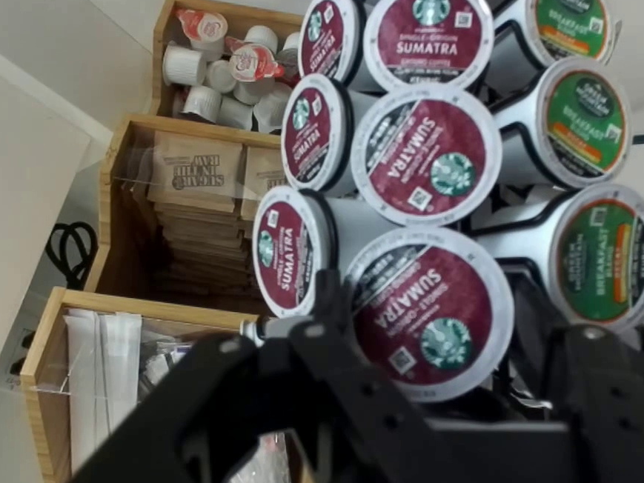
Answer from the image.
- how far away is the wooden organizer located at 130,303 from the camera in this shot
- Approximately 0.318 metres
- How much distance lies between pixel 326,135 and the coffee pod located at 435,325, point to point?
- Approximately 0.075 metres
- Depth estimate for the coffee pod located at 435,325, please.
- Approximately 0.146 metres
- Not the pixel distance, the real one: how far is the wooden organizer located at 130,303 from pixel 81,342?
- Approximately 0.042 metres
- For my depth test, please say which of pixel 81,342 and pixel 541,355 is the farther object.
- Pixel 81,342
